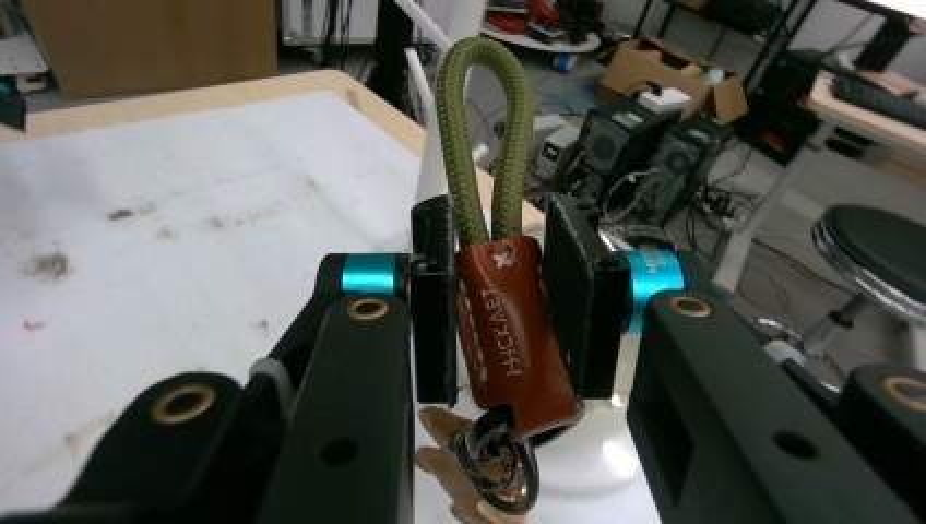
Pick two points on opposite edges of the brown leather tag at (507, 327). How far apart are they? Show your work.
Real size ~ 4.1 cm
Edges: (487, 243), (533, 434)
Size in pixels = sqrt((533 - 487)**2 + (434 - 243)**2) = 196 px
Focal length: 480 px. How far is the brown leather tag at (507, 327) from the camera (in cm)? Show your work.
Depth = focal length * real size / size in pixels = 480 * 4.1 / 196 = 10.0 cm
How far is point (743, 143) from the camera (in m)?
2.594
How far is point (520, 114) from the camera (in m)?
0.117
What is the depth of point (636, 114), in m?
1.571
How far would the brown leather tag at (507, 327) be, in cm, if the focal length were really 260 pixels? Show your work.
Depth = focal length * real size / size in pixels = 260 * 4.1 / 196 = 5.4 cm
